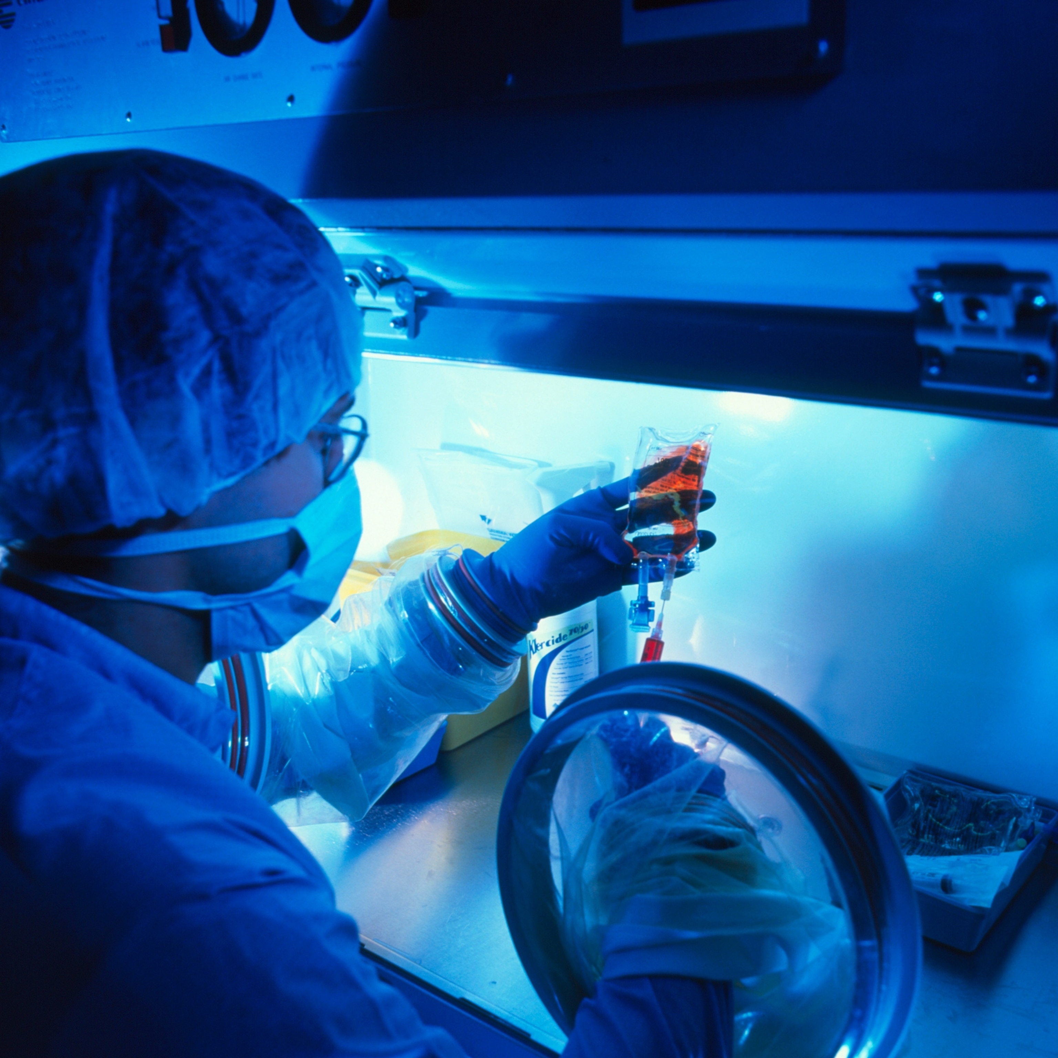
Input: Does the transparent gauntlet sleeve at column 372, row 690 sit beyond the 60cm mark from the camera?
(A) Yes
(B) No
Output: A
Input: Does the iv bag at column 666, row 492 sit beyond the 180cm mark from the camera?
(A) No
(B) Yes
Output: A
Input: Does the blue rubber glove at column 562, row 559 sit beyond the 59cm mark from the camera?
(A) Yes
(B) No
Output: A
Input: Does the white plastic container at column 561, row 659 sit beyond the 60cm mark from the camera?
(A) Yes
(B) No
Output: A
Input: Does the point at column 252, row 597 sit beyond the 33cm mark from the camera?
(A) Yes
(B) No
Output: A
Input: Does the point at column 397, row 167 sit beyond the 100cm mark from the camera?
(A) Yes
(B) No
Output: B
